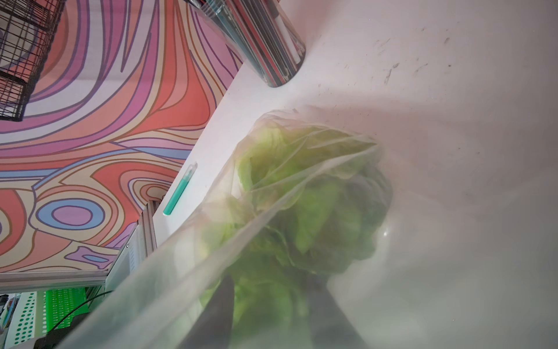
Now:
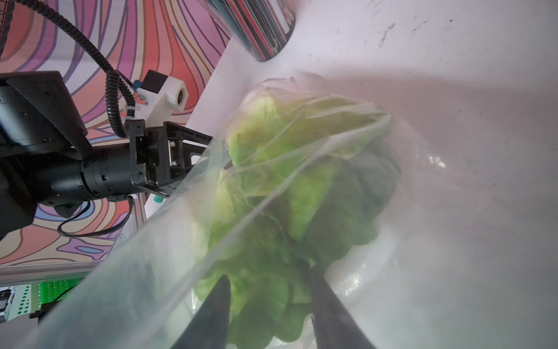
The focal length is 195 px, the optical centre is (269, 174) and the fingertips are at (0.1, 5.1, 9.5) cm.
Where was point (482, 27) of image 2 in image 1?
[478, 73]
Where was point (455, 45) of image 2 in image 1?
[454, 87]
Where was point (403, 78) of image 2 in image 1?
[406, 113]
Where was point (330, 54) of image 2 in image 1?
[338, 86]
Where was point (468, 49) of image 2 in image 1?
[466, 92]
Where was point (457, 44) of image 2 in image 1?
[455, 86]
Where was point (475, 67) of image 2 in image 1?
[471, 108]
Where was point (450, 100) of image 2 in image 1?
[449, 136]
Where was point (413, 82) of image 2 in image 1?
[416, 117]
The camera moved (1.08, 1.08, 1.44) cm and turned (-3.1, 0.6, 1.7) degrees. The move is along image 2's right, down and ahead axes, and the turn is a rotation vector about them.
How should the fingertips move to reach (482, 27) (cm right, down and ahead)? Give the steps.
Same point in image 1: (478, 73)
Lens distortion: small, but non-square pixels can throw off triangulation
Depth: about 15.1 cm
Right of the camera: about 16.5 cm
Down from the camera: about -10.6 cm
Offset = (right, down, depth) - fingertips = (16.5, -10.6, 15.1) - (0.1, 5.1, 9.5) = (16.4, -15.7, 5.6) cm
If I closed now, would that point be between the fingertips? no
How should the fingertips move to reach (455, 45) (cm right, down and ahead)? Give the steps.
Same point in image 1: (454, 87)
Lens distortion: small
Without the rotation = (454, 87) rotated by (3.1, -0.6, -1.7) degrees = (452, 69)
Parallax in y = 69 - 45 = 24 px
Pixels from centre = 69 - 174 = -105 px
Depth = (focal length * move down - pixels from centre * move ahead) / parallax = (195 * 1.08 - (-105) * 1.44) / 24 = (210.6 - (-151.2)) / 24 = 361.8 / 24 = 15.1 cm
Right of the camera: about 14.5 cm
Down from the camera: about -9.3 cm
Offset = (right, down, depth) - fingertips = (14.5, -9.3, 15.1) - (0.1, 5.1, 9.5) = (14.4, -14.4, 5.6) cm
If I closed now, would that point be between the fingertips? no
